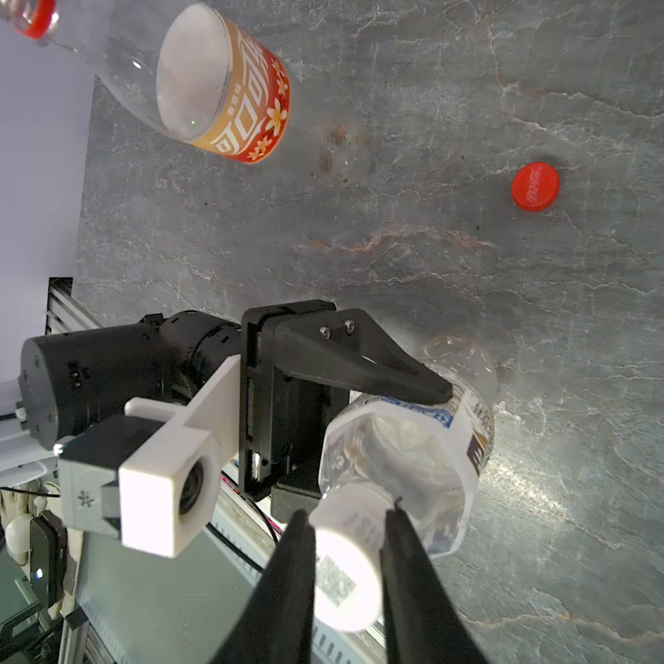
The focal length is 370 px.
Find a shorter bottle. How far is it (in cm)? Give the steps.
Position in the image: (436, 457)
Edges: (319, 468), (474, 496)
Apparent size = √((474 − 319)² + (496 − 468)²) = 158 px
Physical size ≈ 5.9 cm
Distance = focal length × physical size / apparent size = 370 × 5.9 / 158 = 13.8 cm
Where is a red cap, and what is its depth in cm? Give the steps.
Position in the image: (535, 185)
Edges: (516, 176), (556, 196)
Apparent size = √((556 − 516)² + (196 − 176)²) = 45 px
Physical size ≈ 2.9 cm
Distance = focal length × physical size / apparent size = 370 × 2.9 / 45 = 23.8 cm
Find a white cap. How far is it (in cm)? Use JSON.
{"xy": [347, 519], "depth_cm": 9.9}
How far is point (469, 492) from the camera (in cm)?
13.6
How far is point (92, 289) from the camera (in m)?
0.577
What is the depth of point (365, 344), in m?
0.196
